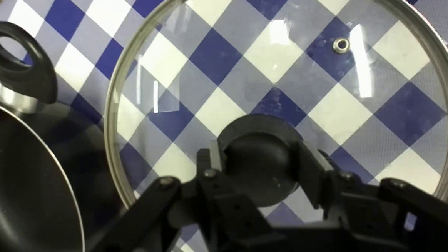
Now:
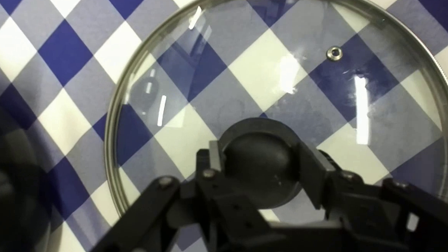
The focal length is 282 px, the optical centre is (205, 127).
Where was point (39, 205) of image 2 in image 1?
hidden
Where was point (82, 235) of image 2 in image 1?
hidden
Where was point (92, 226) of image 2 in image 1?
hidden
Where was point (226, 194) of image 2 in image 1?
on the gripper
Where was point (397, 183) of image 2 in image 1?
on the gripper
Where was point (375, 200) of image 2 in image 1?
on the gripper
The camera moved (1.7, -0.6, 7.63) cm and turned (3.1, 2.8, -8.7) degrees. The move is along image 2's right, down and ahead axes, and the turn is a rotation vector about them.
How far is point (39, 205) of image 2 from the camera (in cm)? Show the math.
Same point in image 1: hidden, so can't triangulate
Depth by eye ≈ 23.5 cm
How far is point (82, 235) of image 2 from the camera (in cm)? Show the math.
Same point in image 1: hidden, so can't triangulate
Depth by eye ≈ 25.6 cm
